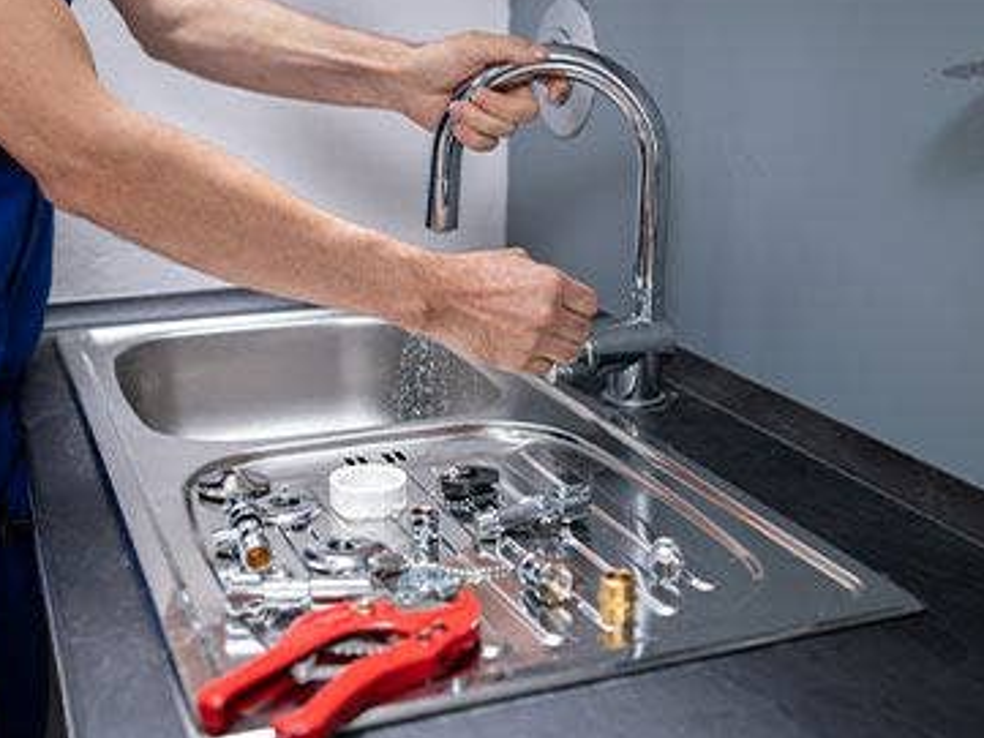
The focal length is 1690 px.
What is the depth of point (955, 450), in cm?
125.2
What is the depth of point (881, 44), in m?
1.285
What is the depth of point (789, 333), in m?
1.424
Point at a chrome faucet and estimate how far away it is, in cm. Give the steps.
Position in the image: (644, 322)
Edges: (535, 63), (658, 404)
Size in pixels = sqrt((658 - 535)**2 + (404 - 63)**2) = 363 px
Real size ~ 31.0 cm
Depth = focal length * real size / size in pixels = 1690 * 31.0 / 363 = 144.3 cm
